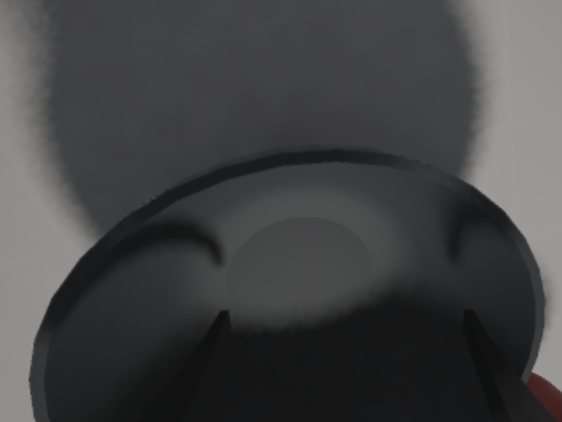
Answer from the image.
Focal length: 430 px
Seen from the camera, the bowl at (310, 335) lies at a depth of 177 mm.
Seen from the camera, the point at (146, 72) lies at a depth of 130 mm.
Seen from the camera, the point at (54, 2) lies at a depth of 120 mm.
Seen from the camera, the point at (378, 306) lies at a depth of 172 mm.
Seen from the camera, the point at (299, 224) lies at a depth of 153 mm.
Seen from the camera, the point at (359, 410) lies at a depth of 173 mm.
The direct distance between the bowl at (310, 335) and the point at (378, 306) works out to 30 mm.
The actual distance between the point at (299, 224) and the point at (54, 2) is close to 95 mm.
